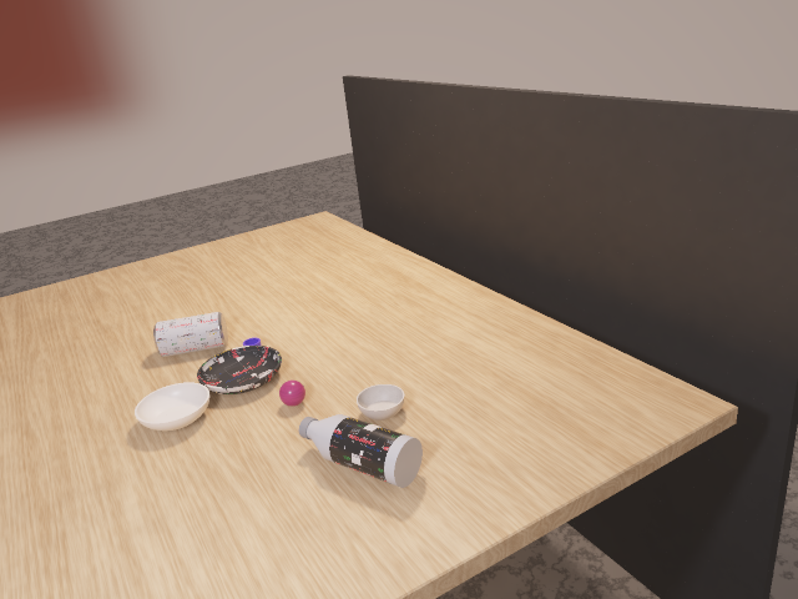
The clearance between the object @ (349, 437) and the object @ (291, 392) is 9 centimeters.
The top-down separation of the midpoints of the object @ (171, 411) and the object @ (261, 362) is 13 centimeters.
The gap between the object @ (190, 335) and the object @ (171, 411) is 15 centimeters.
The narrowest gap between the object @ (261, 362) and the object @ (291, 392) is 5 centimeters.
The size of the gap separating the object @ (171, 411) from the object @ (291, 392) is 11 centimeters.
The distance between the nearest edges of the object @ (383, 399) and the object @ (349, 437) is 5 centimeters.
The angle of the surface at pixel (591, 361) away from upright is 90°.
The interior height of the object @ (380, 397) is 2 centimeters.
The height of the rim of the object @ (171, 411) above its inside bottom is 3 centimeters.
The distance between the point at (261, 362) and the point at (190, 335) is 15 centimeters.
